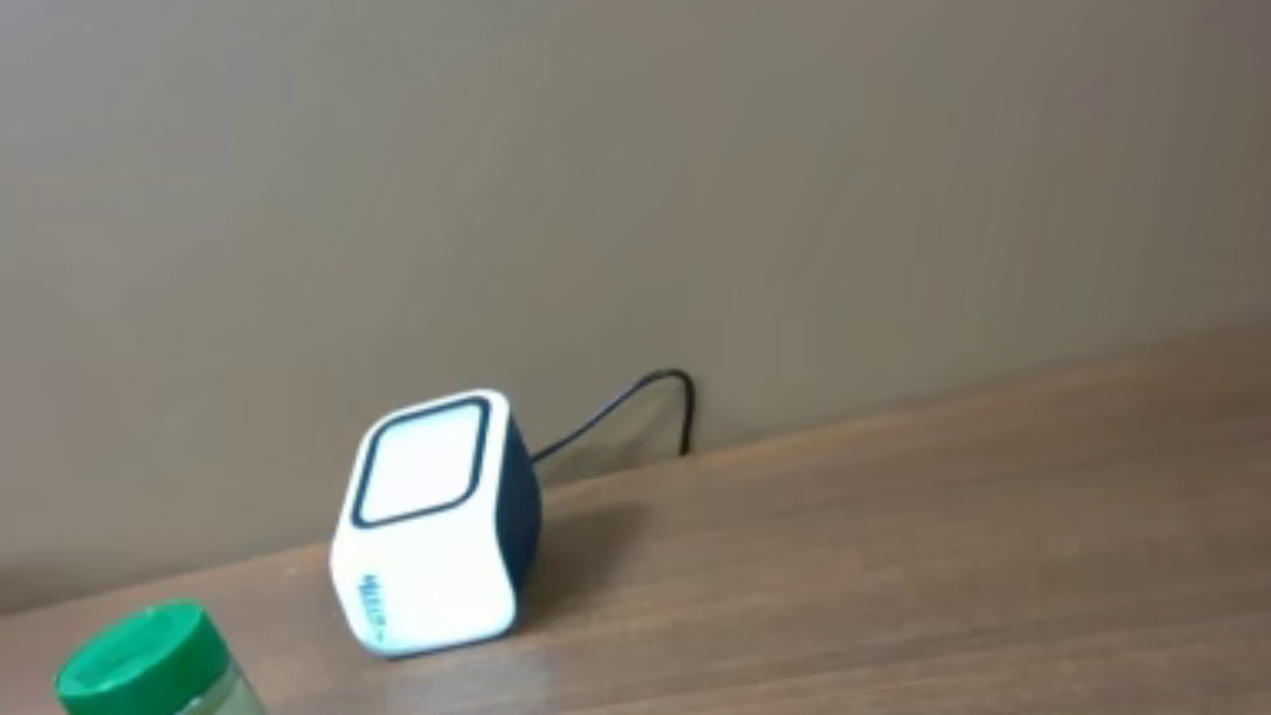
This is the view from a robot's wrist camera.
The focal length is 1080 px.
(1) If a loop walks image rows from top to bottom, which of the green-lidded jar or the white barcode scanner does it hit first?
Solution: The white barcode scanner
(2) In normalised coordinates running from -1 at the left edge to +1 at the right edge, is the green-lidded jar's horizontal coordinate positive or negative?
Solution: Negative
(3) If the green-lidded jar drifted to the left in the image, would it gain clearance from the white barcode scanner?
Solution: Yes
